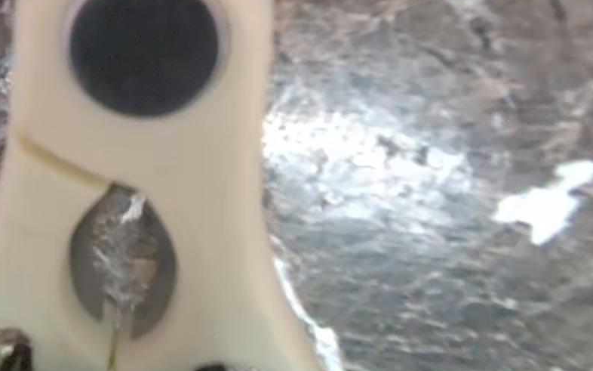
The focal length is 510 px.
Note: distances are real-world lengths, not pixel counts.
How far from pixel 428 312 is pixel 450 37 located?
63 millimetres

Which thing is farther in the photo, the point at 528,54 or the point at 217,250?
the point at 528,54

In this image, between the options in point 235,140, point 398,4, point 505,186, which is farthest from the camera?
point 505,186

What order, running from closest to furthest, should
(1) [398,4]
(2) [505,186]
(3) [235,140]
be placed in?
(3) [235,140]
(1) [398,4]
(2) [505,186]

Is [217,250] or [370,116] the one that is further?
[370,116]

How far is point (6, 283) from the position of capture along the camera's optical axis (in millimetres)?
67

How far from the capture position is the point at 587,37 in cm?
10.4

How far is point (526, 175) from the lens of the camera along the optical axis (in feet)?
0.391

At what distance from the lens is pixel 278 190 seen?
0.110 metres

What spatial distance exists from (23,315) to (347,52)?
6.8cm

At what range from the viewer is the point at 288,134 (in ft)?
0.339

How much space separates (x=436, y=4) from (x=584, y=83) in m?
0.031

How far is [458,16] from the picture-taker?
97 mm

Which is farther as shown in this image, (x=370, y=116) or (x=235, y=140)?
(x=370, y=116)

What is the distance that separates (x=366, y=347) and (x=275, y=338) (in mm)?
64

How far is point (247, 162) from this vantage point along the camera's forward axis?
0.207 feet

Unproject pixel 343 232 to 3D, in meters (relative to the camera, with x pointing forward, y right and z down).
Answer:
(0.120, 0.008, 0.009)

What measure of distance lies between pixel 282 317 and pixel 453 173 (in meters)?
0.051

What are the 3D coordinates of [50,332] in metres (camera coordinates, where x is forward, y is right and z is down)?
(0.076, -0.037, 0.022)

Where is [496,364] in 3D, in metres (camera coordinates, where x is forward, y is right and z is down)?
(0.151, 0.043, 0.037)

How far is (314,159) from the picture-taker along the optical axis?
0.108m

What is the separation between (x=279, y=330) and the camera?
8.1 centimetres

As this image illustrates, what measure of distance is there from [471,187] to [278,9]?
0.174ft
